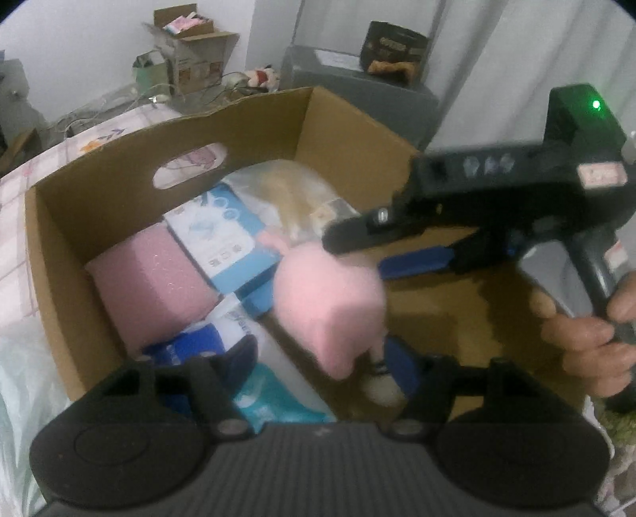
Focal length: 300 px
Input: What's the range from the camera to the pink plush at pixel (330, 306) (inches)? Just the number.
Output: 6.4
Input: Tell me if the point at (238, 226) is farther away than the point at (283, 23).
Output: no
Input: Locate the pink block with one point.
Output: (151, 286)
